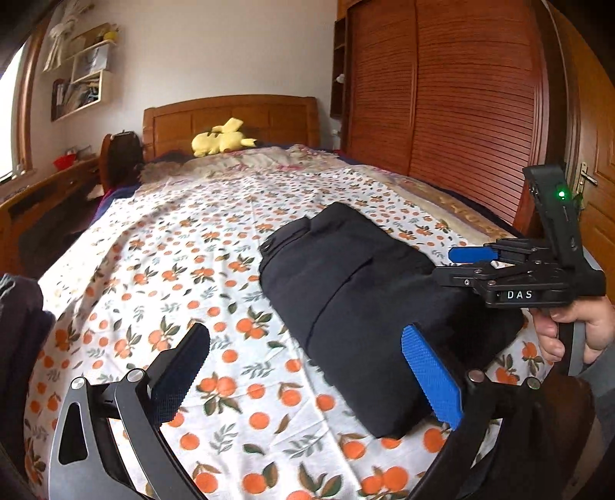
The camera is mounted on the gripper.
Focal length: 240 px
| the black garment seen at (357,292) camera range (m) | 0.224 |
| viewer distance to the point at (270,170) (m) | 1.271 |
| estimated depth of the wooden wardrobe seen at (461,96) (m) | 0.682 |
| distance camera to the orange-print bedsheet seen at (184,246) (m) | 0.506 |
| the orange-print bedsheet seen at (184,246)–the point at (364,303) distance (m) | 0.453 |
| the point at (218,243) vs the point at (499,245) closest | point at (499,245) |
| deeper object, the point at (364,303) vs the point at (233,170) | point at (233,170) |
